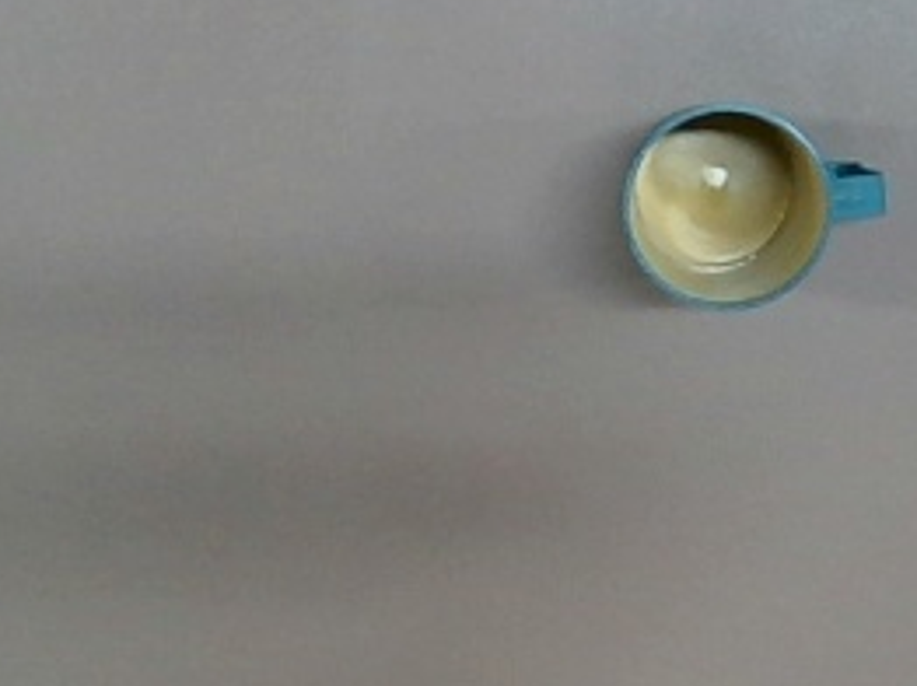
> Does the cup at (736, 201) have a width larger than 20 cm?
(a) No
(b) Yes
a
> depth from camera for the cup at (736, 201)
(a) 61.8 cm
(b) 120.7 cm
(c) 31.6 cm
a
